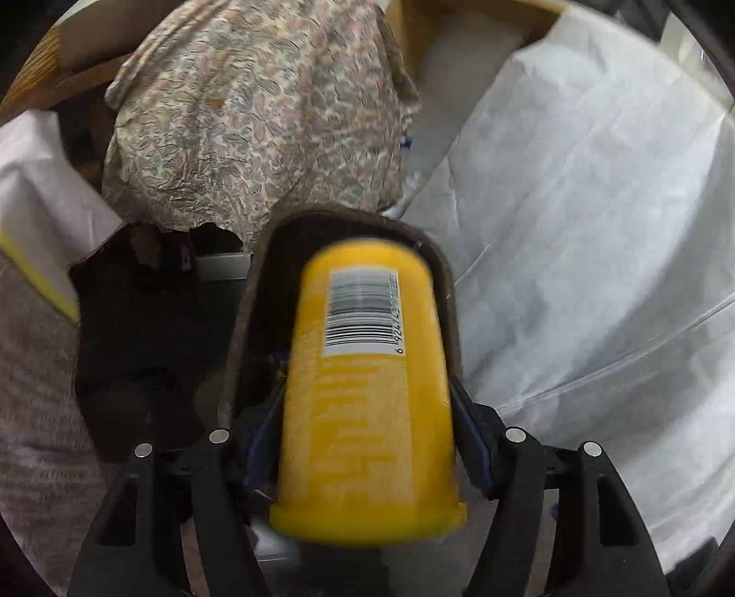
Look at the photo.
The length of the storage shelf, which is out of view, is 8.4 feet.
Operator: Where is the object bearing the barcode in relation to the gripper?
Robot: It is held between the two fingers of the gripper.
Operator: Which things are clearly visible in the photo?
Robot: A yellow container, gripper fingers, a dark bin, patterned fabric and a white sheet
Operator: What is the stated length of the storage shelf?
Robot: The stated length of the storage shelf is 8.4 feet.
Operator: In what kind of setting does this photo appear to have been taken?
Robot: A cluttered area with draped fabrics
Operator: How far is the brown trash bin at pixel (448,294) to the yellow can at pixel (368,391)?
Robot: approx. 235 millimeters
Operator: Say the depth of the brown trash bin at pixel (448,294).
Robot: approx. 299 millimeters
